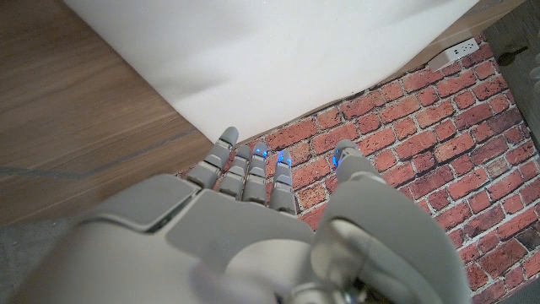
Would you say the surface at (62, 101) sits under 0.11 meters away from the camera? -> No.
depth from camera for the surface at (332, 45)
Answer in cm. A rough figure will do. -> 28 centimeters.
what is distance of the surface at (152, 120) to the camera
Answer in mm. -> 279 millimeters.
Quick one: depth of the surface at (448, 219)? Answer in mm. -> 679 millimeters.
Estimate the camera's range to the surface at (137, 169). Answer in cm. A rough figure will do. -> 43 centimeters.
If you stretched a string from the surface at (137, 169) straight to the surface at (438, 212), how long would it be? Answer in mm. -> 949 millimeters.
